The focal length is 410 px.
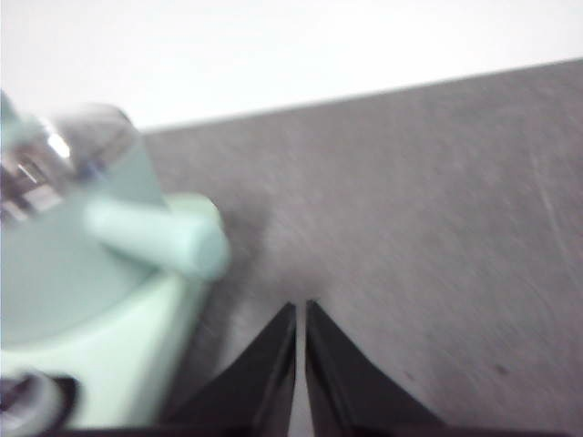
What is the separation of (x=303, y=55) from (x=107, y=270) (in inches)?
20.15

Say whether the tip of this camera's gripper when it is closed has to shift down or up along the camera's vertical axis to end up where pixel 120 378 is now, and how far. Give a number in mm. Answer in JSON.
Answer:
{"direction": "down", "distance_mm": 56}

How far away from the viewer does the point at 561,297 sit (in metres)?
0.270

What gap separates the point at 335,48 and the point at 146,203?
0.477 m

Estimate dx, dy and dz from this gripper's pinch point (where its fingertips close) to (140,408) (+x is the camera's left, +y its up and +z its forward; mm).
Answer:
(87, -74, 101)

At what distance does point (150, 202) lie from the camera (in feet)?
0.920

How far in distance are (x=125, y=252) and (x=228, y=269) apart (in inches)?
5.57

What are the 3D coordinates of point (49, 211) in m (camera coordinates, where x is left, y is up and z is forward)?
(0.136, 0.003, 0.225)

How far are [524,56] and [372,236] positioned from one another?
0.448 meters

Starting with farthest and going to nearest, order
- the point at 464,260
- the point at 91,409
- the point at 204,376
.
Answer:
the point at 464,260
the point at 204,376
the point at 91,409

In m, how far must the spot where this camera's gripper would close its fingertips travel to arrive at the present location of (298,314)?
0.187

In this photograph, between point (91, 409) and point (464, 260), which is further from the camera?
point (464, 260)

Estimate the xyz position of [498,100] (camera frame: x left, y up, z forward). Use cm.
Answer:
(-26.7, 15.6, 55.2)

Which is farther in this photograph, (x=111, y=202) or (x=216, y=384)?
(x=111, y=202)

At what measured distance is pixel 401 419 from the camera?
6.7 centimetres

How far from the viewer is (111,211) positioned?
9.50 inches

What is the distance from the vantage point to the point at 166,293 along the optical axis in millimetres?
270

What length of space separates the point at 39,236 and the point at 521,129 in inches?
18.91

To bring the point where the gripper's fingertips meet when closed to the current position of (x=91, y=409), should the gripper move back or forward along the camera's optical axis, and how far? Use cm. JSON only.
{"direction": "forward", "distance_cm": 8.3}

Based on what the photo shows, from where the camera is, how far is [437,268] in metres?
0.316

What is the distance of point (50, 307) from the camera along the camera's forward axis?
246mm

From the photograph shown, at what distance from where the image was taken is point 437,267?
12.47 inches

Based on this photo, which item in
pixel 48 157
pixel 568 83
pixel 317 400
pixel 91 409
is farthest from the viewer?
pixel 568 83

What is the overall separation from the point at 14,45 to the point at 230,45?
14.92 inches

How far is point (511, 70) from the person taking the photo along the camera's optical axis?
632 millimetres

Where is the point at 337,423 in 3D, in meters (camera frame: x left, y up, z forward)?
(-0.007, -0.037, 0.074)
